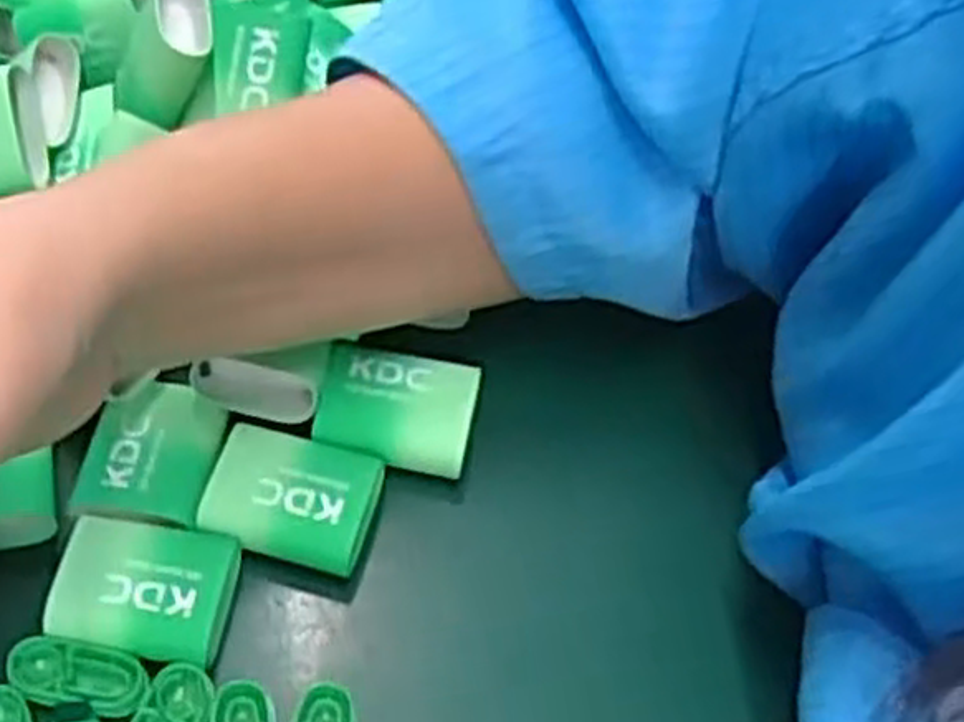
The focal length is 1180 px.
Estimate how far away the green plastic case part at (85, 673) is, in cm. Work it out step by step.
Edges: (4, 667), (146, 694)
Actual span ≈ 3.5 cm
Span in pixels = √((146 − 4)² + (694 − 667)²) = 145 px
Depth = focal length × actual span / span in pixels = 1180 × 3.5 / 145 = 28.5 cm
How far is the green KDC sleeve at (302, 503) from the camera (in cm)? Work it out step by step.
Edges: (209, 476), (372, 526)
Actual span ≈ 4.5 cm
Span in pixels = √((372 − 209)² + (526 − 476)²) = 170 px
Depth = focal length × actual span / span in pixels = 1180 × 4.5 / 170 = 31.2 cm
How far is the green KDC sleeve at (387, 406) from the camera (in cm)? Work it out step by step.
Edges: (318, 394), (474, 425)
Actual span ≈ 4.4 cm
Span in pixels = √((474 − 318)² + (425 − 394)²) = 159 px
Depth = focal length × actual span / span in pixels = 1180 × 4.4 / 159 = 32.7 cm
